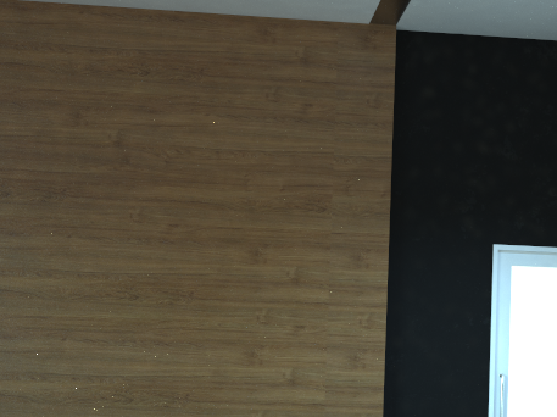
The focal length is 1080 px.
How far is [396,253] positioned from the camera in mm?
7801

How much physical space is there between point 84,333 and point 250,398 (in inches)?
48.6

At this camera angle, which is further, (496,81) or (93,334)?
(496,81)

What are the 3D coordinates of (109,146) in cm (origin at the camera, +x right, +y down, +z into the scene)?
(-119, -43, 767)

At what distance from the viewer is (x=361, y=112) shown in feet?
25.6

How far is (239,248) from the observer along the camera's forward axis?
7.64 meters

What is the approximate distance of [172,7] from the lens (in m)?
7.76

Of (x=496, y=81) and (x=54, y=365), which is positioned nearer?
(x=54, y=365)

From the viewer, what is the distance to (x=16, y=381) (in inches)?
293

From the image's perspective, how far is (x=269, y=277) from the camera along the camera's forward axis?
7.63 m

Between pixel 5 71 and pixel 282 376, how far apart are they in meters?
2.88

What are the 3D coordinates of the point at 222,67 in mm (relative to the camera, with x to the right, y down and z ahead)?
(-397, -1000, 7789)

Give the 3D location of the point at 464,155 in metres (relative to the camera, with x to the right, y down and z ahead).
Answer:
(1.37, -0.39, 7.92)

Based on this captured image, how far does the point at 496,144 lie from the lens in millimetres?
7942

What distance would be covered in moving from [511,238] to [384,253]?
3.19ft

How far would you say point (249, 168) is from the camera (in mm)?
7715

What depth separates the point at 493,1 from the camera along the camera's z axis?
23.8 feet

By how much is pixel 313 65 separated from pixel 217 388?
2.40 meters

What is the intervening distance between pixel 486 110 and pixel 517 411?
7.29 feet

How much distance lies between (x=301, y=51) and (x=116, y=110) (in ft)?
4.54
